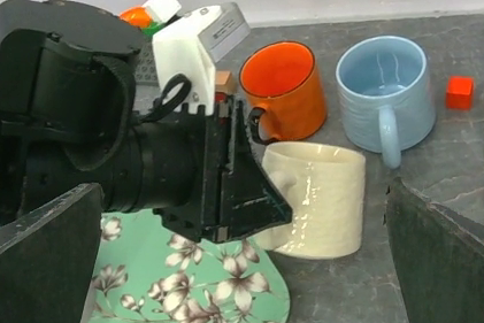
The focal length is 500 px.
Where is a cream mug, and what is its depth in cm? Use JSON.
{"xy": [316, 172], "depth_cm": 41.2}
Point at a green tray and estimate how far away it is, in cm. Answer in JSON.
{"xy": [191, 299], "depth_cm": 49.5}
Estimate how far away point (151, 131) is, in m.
0.30
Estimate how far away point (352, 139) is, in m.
0.55
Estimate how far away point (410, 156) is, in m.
0.53
